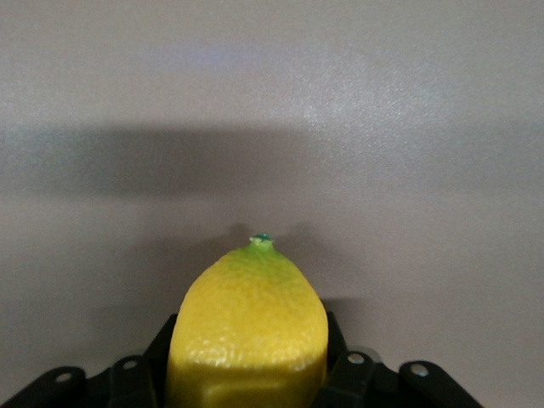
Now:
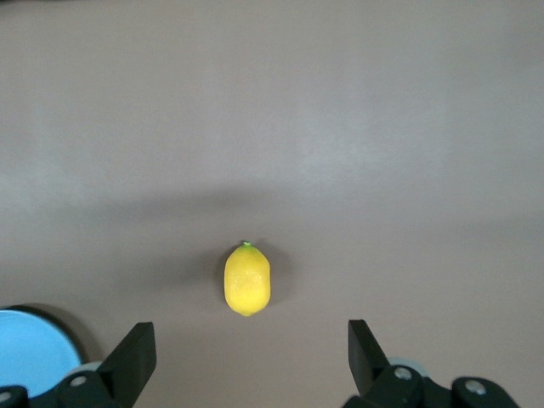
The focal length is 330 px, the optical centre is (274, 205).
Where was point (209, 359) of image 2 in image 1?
out of view
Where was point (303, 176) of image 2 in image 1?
[439, 49]
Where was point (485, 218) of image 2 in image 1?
out of view
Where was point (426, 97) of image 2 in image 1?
out of view
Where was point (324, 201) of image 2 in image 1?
[487, 135]
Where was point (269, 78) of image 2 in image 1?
out of view
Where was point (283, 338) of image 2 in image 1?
out of view
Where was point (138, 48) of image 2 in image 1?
out of view
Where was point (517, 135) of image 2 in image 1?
out of view
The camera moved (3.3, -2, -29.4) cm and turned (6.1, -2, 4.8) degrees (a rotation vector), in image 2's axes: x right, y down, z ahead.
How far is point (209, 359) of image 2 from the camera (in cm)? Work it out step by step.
Match in image 1: out of view, so can't triangulate
Estimated depth: about 46.5 cm
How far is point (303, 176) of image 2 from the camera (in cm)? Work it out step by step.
Match in image 1: (439, 49)
Lens distortion: small
Without the rotation = (439, 49) rotated by (-6.1, 2, -4.8) degrees = (434, 75)
Disparity in x = 434 - 303 = 131 px
Pixels from centre = 434 - 274 = 160 px
Depth = (focal length * move right - pixels from centre * move ahead) / disparity = (330 * 3.3 - 160 * (-29.4)) / 131 = (1089 - (-4704)) / 131 = 5793 / 131 = 44.2 cm
